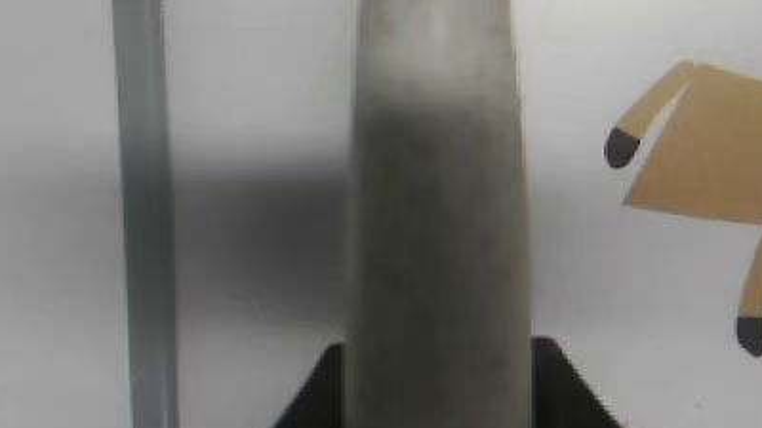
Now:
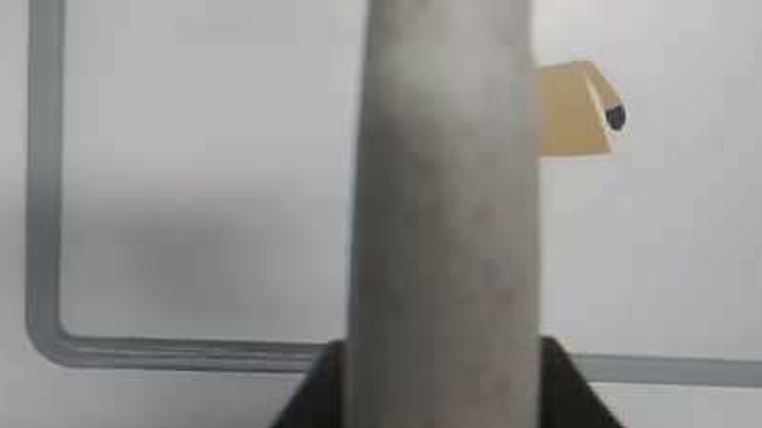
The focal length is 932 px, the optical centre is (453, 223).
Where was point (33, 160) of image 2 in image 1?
[136, 269]
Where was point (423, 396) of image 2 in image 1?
moved
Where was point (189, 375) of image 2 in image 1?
out of view
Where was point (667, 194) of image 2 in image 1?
out of view
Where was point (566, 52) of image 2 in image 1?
out of view
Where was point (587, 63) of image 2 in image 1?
out of view
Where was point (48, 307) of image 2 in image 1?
out of view
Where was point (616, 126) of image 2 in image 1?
out of view
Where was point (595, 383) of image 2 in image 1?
out of view
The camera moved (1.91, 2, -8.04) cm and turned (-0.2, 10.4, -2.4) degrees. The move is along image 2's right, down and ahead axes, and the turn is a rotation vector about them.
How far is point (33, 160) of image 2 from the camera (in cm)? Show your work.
Match in image 1: (136, 269)
Lens distortion: small
Corrected for the turn = (136, 269) rotated by (0.2, -10.4, 2.4) degrees = (-69, 251)
Parallax in x = -69 − 33 = -102 px
Pixels from centre = -69 − 453 = -522 px
Depth = (focal length × move right − pixels from centre × move ahead) ÷ parallax = (932 × 1.91 − (-522) × (-8.04)) ÷ (-102) = (1780.12 − 4196.88) ÷ (-102) = -2416.76 ÷ (-102) = 23.7 cm
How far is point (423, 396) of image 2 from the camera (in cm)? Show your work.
Match in image 1: it moved, so can't triangulate
Estimated depth ≈ 8.8 cm
